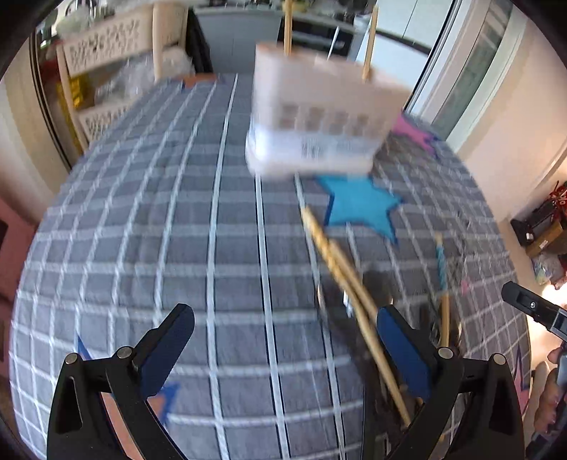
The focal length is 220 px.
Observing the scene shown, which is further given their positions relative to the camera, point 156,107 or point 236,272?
point 156,107

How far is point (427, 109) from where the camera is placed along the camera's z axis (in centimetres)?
46.6

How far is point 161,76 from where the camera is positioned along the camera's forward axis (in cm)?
42.9

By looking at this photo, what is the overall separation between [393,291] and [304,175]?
159mm

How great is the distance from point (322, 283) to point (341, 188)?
121mm

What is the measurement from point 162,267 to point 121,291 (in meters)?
0.044

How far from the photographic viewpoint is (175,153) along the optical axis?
0.240 m

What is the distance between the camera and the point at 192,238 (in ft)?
0.595

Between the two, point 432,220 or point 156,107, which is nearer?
point 432,220

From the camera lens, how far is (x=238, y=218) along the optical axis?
0.201 m

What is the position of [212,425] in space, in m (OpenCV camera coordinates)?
(-0.050, 0.135, 0.101)

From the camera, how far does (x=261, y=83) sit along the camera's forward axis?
6.15 inches

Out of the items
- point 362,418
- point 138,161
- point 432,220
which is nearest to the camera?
point 362,418

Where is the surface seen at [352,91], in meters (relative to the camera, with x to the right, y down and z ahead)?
(0.059, -0.121, 0.157)

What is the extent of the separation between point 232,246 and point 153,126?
0.850 feet

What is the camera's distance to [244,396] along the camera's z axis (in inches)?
4.69

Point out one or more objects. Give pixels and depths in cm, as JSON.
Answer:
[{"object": "holder", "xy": [319, 120], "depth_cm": 18.5}]

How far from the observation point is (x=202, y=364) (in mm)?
127
